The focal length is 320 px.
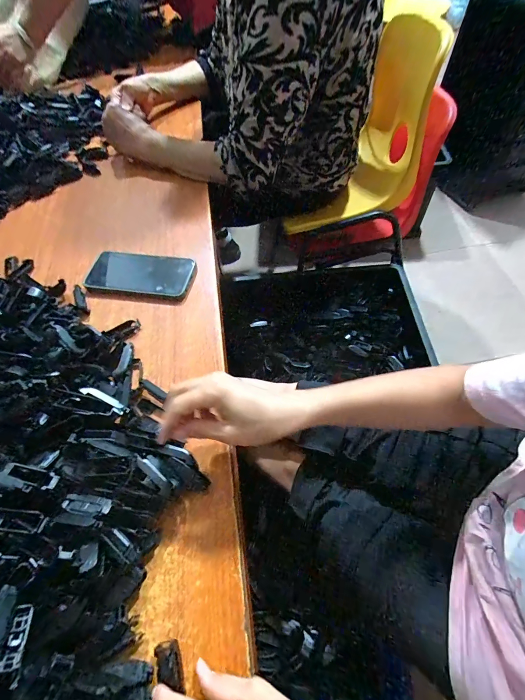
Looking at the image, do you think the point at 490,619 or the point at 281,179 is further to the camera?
the point at 281,179

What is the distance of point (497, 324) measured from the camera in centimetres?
122.9

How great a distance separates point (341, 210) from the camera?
80.5 centimetres

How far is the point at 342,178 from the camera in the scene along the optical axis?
77.9 cm

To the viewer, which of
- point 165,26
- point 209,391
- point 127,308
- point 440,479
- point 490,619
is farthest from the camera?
point 165,26

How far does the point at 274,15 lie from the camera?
1.529ft

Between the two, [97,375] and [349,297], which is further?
[349,297]

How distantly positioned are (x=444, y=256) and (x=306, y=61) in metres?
0.978

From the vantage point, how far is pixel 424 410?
1.072ft

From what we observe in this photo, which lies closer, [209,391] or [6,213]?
[209,391]

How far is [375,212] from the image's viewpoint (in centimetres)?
79.0

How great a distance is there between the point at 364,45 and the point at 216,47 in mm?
362

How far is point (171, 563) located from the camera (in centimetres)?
30.3

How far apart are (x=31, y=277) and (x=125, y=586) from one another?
0.482 metres

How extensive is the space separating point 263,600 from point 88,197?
2.665 feet

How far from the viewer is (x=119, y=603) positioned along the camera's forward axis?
272mm

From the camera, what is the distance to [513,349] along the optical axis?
1.221 meters

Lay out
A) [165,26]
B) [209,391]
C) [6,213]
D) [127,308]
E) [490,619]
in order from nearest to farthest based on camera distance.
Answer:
1. [209,391]
2. [490,619]
3. [127,308]
4. [6,213]
5. [165,26]

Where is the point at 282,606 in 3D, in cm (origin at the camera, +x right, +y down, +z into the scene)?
(3.5, 45.6, 56.9)

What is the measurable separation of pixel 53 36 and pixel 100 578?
131.9cm

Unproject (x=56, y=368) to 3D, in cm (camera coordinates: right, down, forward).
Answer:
(-23.5, 2.1, 36.7)

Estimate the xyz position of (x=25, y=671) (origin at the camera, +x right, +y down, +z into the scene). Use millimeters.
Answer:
(-171, 231, 231)

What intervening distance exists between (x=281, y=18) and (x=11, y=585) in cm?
74.2
